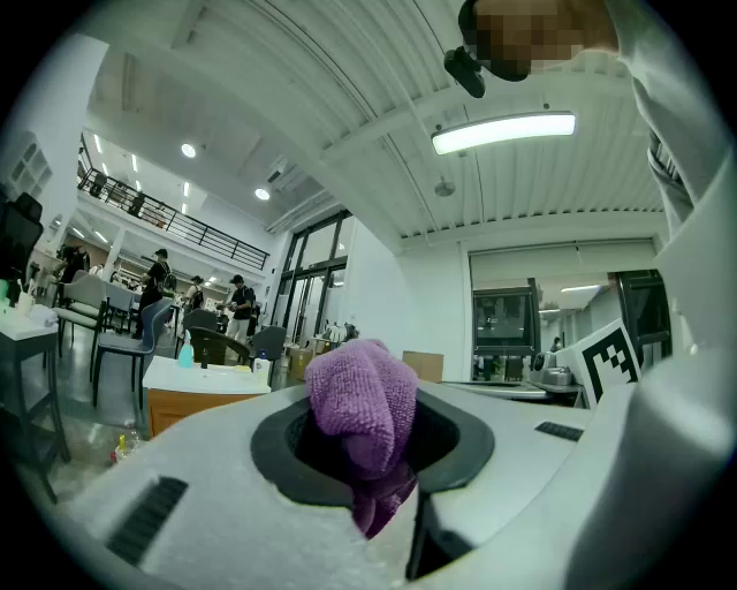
what is distance between point x=470, y=405 and point x=389, y=292
Options: 7.16 meters | 2.98 meters | 4.62 meters
-> 2.98 meters
Give me the depth of point x=392, y=195.
Options: 2.08 meters | 3.84 meters
-> 2.08 meters
What's the as-the-crow-flies distance from point x=221, y=176 to point x=511, y=372?
Options: 8.15 meters | 13.69 meters | 4.86 meters | 22.98 meters
-> 8.15 meters
Distance of point x=502, y=242 from the lens?
Options: 0.39 meters | 1.24 meters | 2.21 meters | 0.70 meters
-> 2.21 meters
Point x=470, y=405 closer than 0.03 meters to the lens?
Options: No | Yes
-> No
